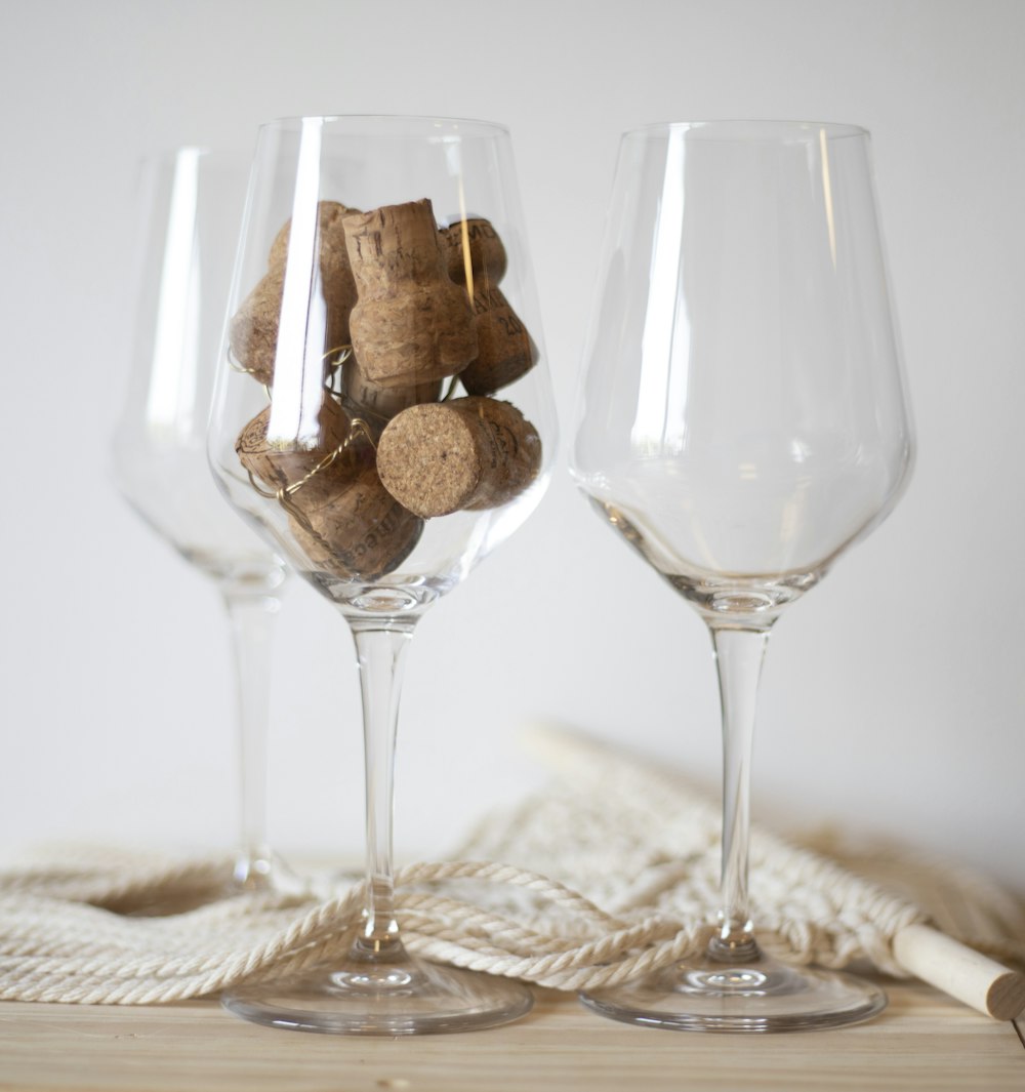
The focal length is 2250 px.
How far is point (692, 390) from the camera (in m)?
0.56
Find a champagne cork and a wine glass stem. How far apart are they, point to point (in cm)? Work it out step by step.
Champagne cork: at (405, 298), depth ≈ 54.3 cm
Wine glass stem: at (380, 782), depth ≈ 58.2 cm
Offset in the image plane ≈ 12.1 cm
Depth offset = 58.2 − 54.3 = 3.9 cm
Total distance = √(offset in the image plane² + depth offset²) = √(12.1² + 3.9²) = 12.7 cm
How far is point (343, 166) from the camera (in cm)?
55.7
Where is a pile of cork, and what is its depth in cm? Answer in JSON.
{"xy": [393, 387], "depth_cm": 54.8}
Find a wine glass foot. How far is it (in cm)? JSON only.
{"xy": [383, 1002], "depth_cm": 56.5}
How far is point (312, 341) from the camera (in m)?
0.55
